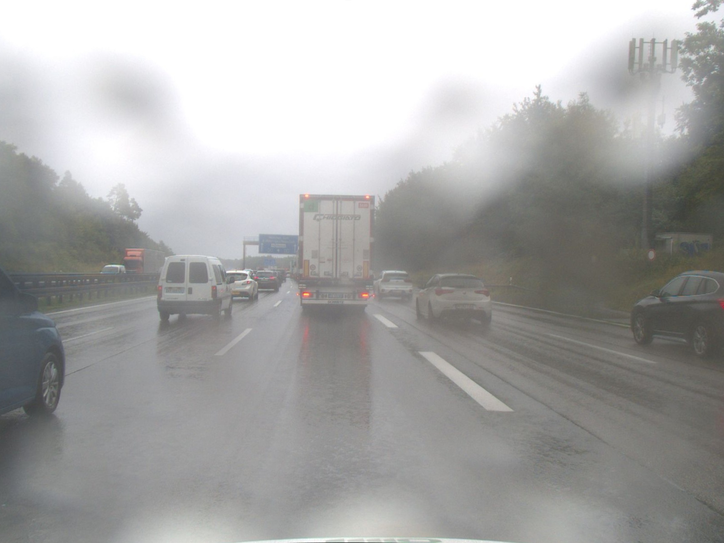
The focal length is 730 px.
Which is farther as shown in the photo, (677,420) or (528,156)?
(528,156)

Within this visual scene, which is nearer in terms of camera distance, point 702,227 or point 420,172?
point 420,172

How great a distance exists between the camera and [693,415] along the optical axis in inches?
317

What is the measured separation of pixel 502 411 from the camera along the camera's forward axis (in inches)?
321

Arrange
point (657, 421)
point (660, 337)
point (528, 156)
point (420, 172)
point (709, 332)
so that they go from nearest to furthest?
1. point (657, 421)
2. point (709, 332)
3. point (660, 337)
4. point (420, 172)
5. point (528, 156)

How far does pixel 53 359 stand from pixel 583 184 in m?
58.5

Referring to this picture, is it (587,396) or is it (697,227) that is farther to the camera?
(697,227)

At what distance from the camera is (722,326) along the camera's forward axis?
1327 cm

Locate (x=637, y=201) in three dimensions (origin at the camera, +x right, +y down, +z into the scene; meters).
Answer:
(25.57, -6.26, 68.46)

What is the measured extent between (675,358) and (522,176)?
56759 millimetres

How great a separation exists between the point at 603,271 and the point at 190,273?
4085cm

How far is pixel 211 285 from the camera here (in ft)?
69.0

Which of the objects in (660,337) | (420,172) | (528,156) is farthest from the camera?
(528,156)

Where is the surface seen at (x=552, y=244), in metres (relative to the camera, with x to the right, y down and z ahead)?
(15.67, -2.12, 60.40)

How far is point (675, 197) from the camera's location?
64.5 meters

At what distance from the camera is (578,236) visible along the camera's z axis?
59343 mm

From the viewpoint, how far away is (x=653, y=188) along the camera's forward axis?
67.8 metres

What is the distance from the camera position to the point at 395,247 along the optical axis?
82.2 feet

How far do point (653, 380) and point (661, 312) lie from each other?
577cm

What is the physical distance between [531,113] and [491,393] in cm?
7236

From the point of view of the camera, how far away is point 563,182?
58477 mm

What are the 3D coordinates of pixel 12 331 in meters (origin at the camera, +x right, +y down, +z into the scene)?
(-3.06, 0.50, 6.33)

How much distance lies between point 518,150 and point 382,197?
52.6m
